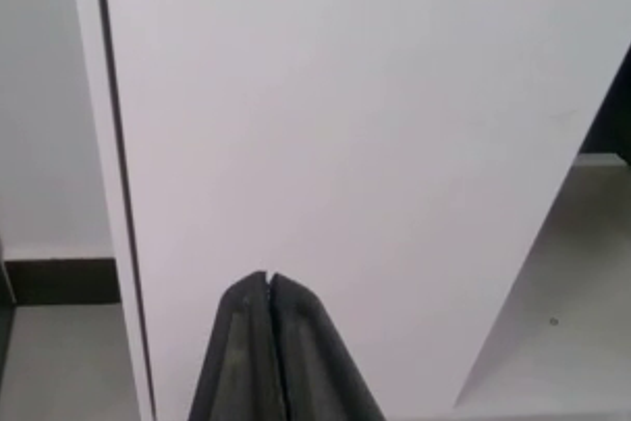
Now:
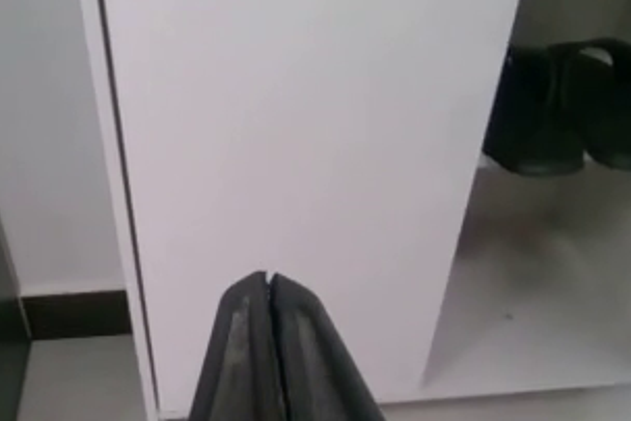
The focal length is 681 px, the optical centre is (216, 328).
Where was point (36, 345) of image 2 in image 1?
[20, 312]
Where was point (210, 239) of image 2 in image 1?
[228, 250]
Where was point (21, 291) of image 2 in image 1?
[4, 254]
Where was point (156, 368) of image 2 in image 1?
[155, 380]
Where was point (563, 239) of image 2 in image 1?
[620, 231]
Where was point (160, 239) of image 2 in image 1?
[167, 247]
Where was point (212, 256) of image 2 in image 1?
[229, 267]
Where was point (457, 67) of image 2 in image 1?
[565, 60]
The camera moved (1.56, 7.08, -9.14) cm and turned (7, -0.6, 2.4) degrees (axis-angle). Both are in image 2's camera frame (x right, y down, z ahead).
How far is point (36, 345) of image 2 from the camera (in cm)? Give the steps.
In image 1: (20, 312)
Lens distortion: small
Without the rotation = (20, 312) rotated by (-7, 0.6, -2.4) degrees = (28, 403)
Shift in y = 403 - 345 = 58 px
Pixels from centre = 403 - 328 = 75 px
Depth = (focal length * move down - pixels from centre * move ahead) / shift = (681 * 7.08 - 75 * (-9.14)) / 58 = (4821.48 - (-685.5)) / 58 = 5506.98 / 58 = 94.9 cm
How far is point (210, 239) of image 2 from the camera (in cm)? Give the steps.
In image 1: (228, 250)
Lens distortion: small
Without the rotation = (228, 250) rotated by (-7, 0.6, -2.4) degrees = (234, 333)
Shift in y = 333 - 239 = 94 px
Pixels from centre = 333 - 328 = 5 px
Depth = (focal length * move down - pixels from centre * move ahead) / shift = (681 * 7.08 - 5 * (-9.14)) / 94 = (4821.48 - (-45.7)) / 94 = 4867.18 / 94 = 51.8 cm
